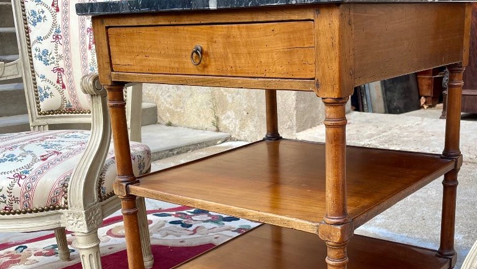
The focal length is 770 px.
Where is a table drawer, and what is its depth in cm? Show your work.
Pixel: (217, 50)
Endpoints: (111, 50), (313, 50)
Size in pixels = 313 - 111 = 202 px
Real size ≈ 33.2 cm
Distance = focal length × real size / size in pixels = 770 × 33.2 / 202 = 126.6 cm
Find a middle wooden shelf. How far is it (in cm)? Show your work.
Pixel: (293, 182)
Endpoints: (130, 187), (451, 169)
Size in pixels = √((451 - 130)² + (187 - 169)²) = 322 px
Real size ≈ 63.1 cm
Distance = focal length × real size / size in pixels = 770 × 63.1 / 322 = 150.9 cm
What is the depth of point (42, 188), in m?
1.645
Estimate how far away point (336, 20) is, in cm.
110.9
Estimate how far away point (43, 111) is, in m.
2.086
